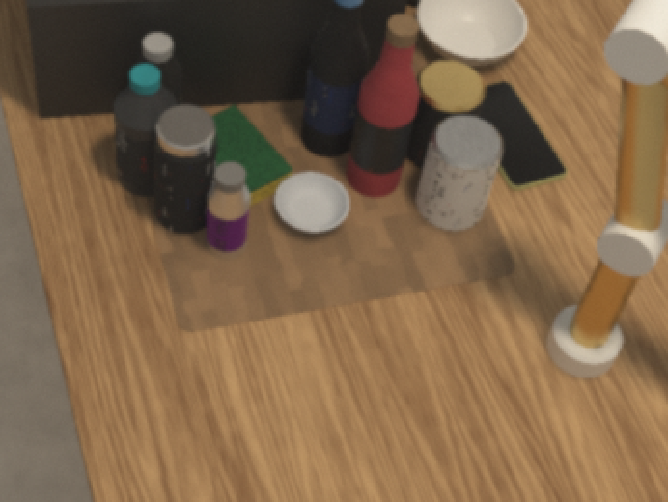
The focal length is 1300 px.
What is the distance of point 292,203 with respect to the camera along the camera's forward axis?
1396mm

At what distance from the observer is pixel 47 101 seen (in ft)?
4.639

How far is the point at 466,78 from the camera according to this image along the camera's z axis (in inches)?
54.50

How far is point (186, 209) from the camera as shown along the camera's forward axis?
4.337 feet

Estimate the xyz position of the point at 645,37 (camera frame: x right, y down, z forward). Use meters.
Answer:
(0.232, -0.159, 0.978)

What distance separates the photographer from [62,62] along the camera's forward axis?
1370 millimetres

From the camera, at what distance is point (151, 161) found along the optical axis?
4.392 feet

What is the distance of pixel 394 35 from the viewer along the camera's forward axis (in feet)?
4.079

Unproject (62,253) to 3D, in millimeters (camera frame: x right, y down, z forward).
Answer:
(-280, 3, 1333)

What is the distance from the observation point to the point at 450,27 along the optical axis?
158.0 cm
